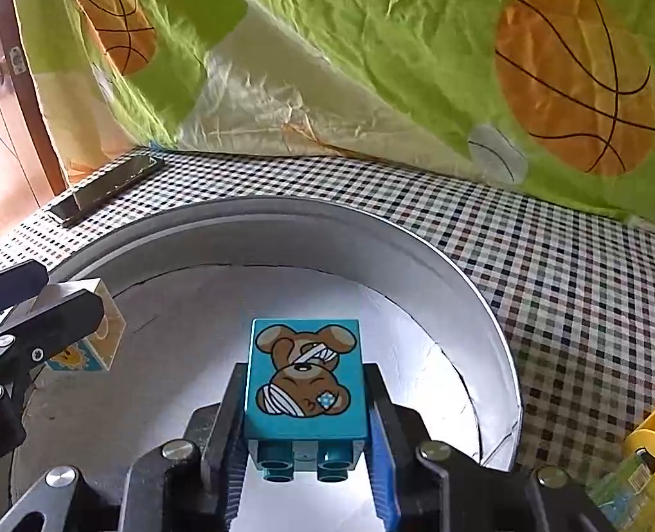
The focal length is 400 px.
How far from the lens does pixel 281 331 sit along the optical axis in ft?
0.364

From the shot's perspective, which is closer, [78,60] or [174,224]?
[174,224]

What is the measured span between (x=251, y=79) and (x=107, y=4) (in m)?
0.231

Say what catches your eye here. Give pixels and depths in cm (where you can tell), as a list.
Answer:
- tin [485, 326]: 16.9 cm
- white brick [93, 338]

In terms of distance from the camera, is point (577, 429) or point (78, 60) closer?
point (577, 429)

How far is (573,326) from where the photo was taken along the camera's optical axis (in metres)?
0.234

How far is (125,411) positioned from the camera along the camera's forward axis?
0.199 metres

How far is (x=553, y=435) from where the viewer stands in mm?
177

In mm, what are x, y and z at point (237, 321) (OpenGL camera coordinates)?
(-58, -36, -250)

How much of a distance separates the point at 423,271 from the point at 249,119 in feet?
1.018

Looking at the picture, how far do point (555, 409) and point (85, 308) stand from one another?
0.242 metres

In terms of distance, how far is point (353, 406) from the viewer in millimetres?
96

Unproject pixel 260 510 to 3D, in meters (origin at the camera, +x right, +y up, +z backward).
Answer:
(-0.030, -0.114, -0.158)

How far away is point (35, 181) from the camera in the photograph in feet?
2.121

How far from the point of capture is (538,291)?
0.860ft

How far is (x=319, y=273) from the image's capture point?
0.277 meters

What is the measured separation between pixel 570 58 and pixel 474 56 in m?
0.083

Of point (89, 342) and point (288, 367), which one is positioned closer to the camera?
point (288, 367)
